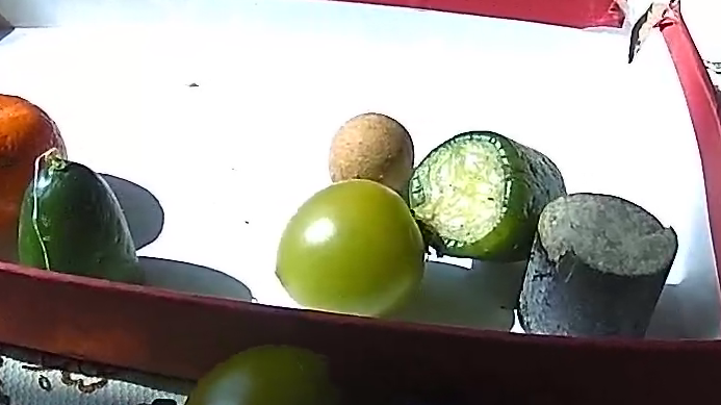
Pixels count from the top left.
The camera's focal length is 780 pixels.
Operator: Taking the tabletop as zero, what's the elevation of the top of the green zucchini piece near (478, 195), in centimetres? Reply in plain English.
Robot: Its top is 3.7 centimeters up.
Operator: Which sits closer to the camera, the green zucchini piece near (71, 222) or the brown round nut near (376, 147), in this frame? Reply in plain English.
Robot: Closer: the green zucchini piece
